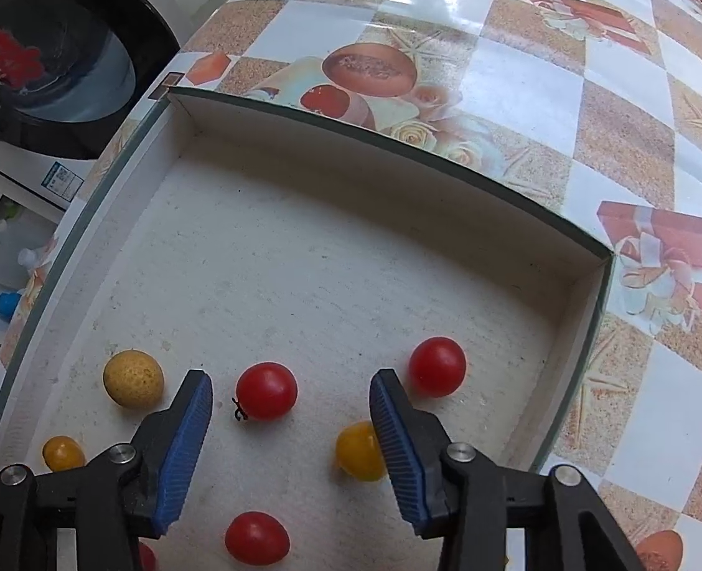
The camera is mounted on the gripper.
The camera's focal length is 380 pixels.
In this image, the depth of the spot at pixel (104, 195) is roughly 0.150 metres.
The spot at pixel (482, 471) is at a depth of 0.072 metres.
The spot at pixel (573, 161) is at a depth of 0.157 metres.
The spot at pixel (302, 266) sits 0.157 metres from the camera.
